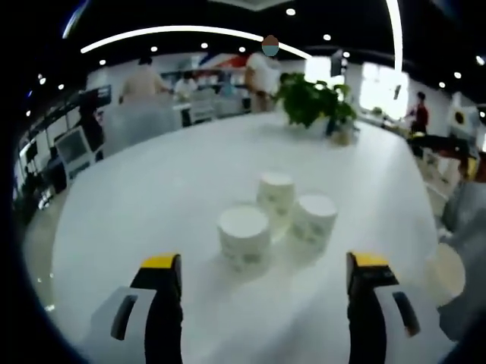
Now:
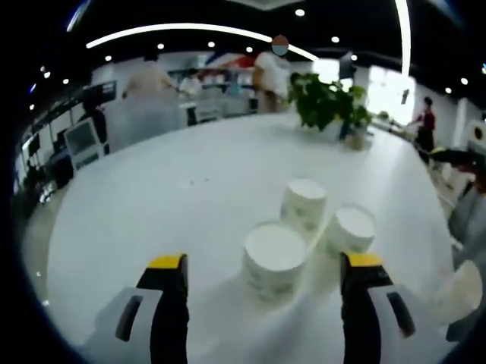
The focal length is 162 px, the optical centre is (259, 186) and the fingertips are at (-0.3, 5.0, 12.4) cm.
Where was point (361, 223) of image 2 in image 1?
[322, 204]
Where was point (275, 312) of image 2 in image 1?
[249, 283]
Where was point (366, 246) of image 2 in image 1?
[329, 226]
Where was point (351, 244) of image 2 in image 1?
[314, 226]
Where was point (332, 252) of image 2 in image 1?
[300, 234]
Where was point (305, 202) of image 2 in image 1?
[275, 189]
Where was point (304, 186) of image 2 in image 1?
[276, 176]
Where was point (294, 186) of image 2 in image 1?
[266, 177]
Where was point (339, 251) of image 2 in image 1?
[306, 235]
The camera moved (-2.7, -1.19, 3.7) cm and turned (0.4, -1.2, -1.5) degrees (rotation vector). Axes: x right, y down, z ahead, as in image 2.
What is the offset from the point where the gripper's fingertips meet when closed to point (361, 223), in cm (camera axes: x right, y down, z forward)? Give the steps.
Same point in image 1: (322, 204)
Lens distortion: too large to triangulate
Estimated depth ≈ 14.2 cm
Right of the camera ≈ 10.5 cm
Down from the camera ≈ 3.8 cm
Offset = (right, down, depth) - fingertips = (10.5, 3.8, 14.2) - (-0.3, 5.0, 12.4) = (10.8, -1.2, 1.8) cm
Between the fingers? no
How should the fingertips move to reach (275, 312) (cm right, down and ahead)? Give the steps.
Same point in image 1: (249, 283)
Lens distortion: too large to triangulate
Estimated depth ≈ 13.6 cm
Right of the camera ≈ 1.7 cm
Down from the camera ≈ 13.6 cm
Offset = (right, down, depth) - fingertips = (1.7, 13.6, 13.6) - (-0.3, 5.0, 12.4) = (2.0, 8.6, 1.2) cm
Between the fingers? no
